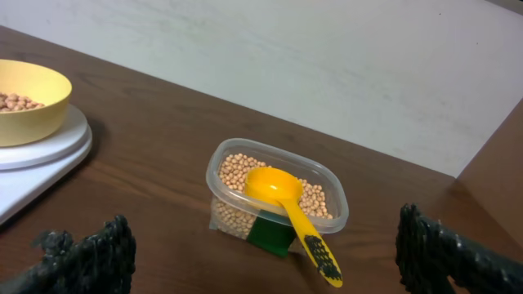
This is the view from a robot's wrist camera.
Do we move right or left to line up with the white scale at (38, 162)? left
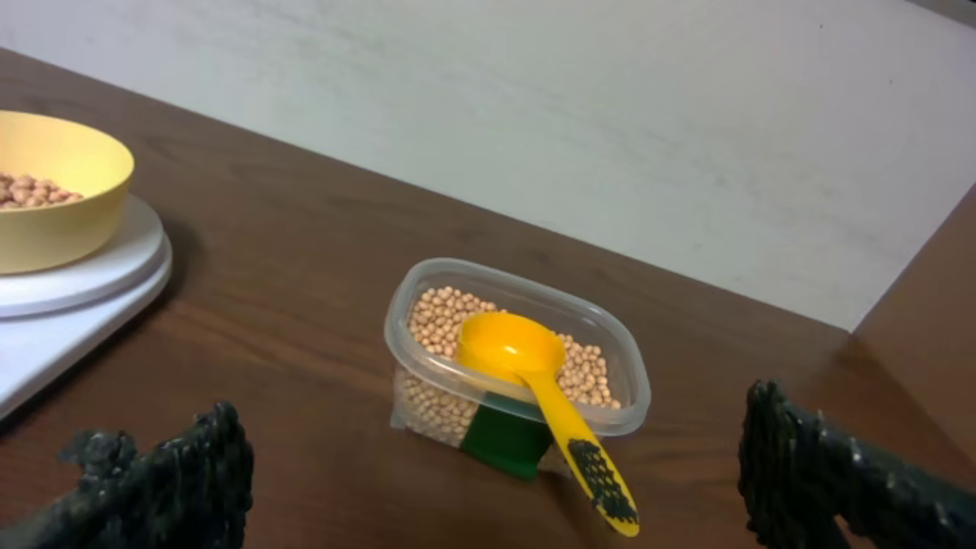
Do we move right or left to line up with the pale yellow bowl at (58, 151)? left
